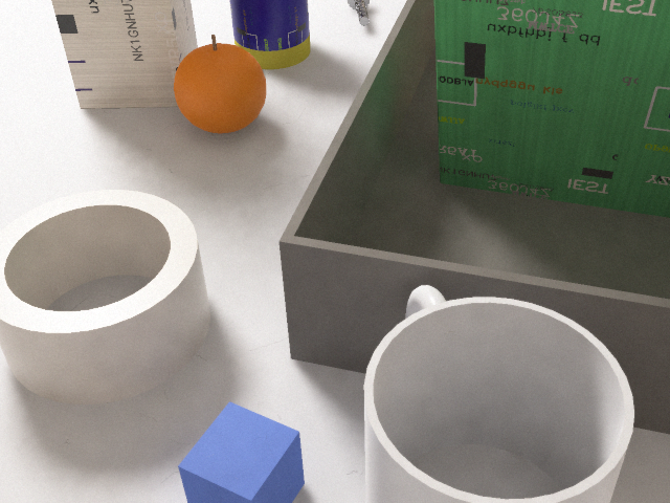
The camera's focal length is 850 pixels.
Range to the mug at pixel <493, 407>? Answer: About 34.8 cm.
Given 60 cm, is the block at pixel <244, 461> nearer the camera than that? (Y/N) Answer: Y.
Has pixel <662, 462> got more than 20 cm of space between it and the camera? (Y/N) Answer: Y.
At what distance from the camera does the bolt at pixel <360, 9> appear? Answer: It's about 67.0 cm away.
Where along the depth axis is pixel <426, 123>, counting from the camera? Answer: About 56.2 cm from the camera.
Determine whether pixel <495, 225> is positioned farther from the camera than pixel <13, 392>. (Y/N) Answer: Y.
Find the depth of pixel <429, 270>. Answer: Looks like 34.9 cm.
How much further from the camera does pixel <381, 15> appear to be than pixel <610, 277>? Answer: By about 24.8 cm.
